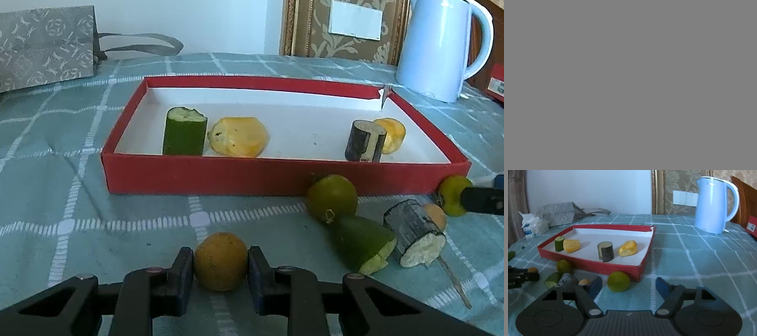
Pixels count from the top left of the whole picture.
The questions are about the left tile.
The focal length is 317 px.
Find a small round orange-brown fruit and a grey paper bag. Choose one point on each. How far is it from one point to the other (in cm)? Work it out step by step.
Small round orange-brown fruit: pixel (221, 261), depth: about 13.8 cm
Grey paper bag: pixel (24, 50), depth: about 39.8 cm
Difference in the image plane: about 38.9 cm
Depth difference = 39.8 - 13.8 = 26.0 cm
Distance = sqrt(difference in the image plane^2 + depth difference^2) = sqrt(38.9^2 + 26.0^2) = 46.8 cm
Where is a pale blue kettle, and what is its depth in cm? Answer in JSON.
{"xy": [438, 46], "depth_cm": 47.7}
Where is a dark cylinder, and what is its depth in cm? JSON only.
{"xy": [366, 141], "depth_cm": 25.8}
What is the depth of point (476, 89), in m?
0.684
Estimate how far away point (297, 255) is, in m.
0.185
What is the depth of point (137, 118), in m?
0.307
